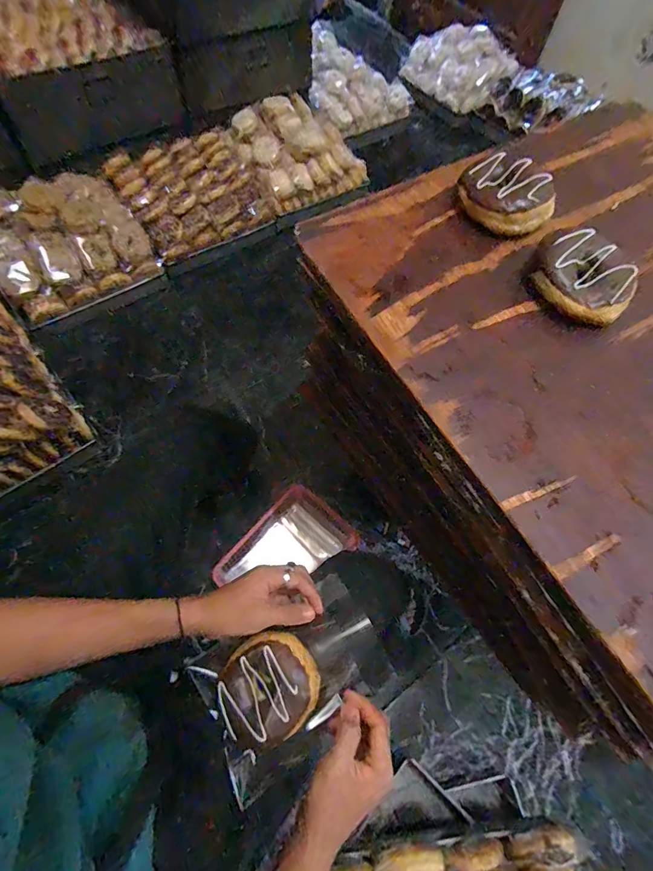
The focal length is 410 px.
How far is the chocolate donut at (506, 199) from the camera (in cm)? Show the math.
Edge pixels: (456, 192), (555, 192)
Real size ≈ 10.9 cm
Size in the image = 555 − 456 = 99 px
Depth = focal length × real size ÷ size in the image = 410 × 10.9 ÷ 99 = 45.1 cm
